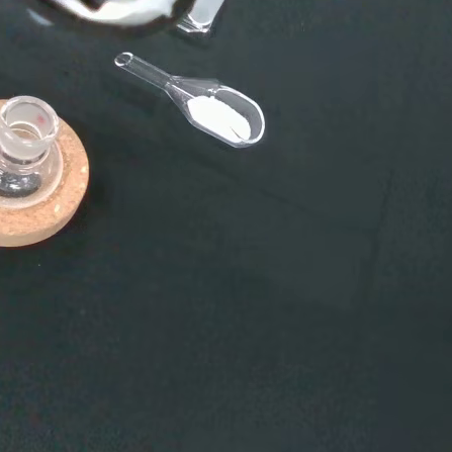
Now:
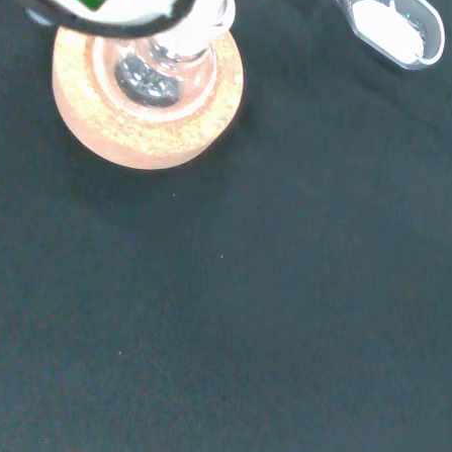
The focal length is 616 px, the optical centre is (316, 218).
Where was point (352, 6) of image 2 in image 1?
[186, 102]
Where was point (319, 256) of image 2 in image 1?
[169, 302]
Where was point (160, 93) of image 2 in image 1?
[19, 186]
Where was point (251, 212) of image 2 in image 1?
[107, 273]
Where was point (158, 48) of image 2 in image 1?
[7, 155]
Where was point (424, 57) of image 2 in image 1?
[249, 138]
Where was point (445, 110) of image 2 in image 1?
[273, 176]
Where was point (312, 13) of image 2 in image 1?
[153, 110]
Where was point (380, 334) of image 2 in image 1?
[227, 361]
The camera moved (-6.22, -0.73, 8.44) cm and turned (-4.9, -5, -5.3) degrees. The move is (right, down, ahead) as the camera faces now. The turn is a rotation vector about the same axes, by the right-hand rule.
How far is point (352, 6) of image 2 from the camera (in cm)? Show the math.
In image 1: (186, 102)
Lens distortion: small
Without the rotation = (186, 102) rotated by (4.9, 5, 5.3) degrees = (253, 39)
Shift in x = 253 − 352 = -99 px
Pixels from centre = 253 − 316 = -63 px
Depth = (focal length × move right − pixels from centre × move ahead) ÷ shift = (616 × (-6.22) − (-63) × 8.44) ÷ (-99) = (-3831.52 − (-531.72)) ÷ (-99) = -3299.8 ÷ (-99) = 33.3 cm
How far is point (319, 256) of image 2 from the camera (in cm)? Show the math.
In image 1: (169, 302)
Lens distortion: small
Without the rotation = (169, 302) rotated by (4.9, 5, 5.3) degrees = (221, 237)
Shift in x = 221 − 319 = -98 px
Pixels from centre = 221 − 316 = -95 px
Depth = (focal length × move right − pixels from centre × move ahead) ÷ shift = (616 × (-6.22) − (-95) × 8.44) ÷ (-98) = (-3831.52 − (-801.8)) ÷ (-98) = -3029.72 ÷ (-98) = 30.9 cm
